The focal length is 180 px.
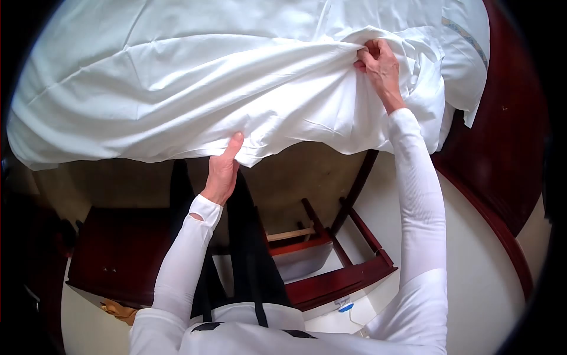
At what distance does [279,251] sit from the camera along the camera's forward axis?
3.124ft

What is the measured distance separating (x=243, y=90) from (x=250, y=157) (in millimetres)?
112

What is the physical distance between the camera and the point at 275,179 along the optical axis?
3.746 ft

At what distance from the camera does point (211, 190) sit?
0.985 ft

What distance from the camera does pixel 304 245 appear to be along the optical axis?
103.6cm

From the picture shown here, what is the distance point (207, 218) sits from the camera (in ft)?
0.971

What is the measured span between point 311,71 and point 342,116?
0.117 metres

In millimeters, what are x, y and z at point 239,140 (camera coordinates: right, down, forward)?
(-70, -65, 310)

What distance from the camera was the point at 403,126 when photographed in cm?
22.1

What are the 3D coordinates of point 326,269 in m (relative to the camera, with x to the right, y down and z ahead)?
(0.367, 0.702, 1.240)

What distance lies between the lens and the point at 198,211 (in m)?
0.293

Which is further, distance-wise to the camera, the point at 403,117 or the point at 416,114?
the point at 416,114

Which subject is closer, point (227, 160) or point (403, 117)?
point (403, 117)

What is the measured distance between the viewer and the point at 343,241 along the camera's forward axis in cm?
142.4

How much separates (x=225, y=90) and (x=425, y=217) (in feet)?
1.148

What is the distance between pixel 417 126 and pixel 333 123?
0.168 m

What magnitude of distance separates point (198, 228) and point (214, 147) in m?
0.147

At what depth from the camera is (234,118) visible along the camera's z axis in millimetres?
286

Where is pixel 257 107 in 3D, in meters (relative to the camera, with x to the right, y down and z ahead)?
(-0.034, -0.113, 0.277)

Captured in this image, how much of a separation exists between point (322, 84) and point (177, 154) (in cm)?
31.2
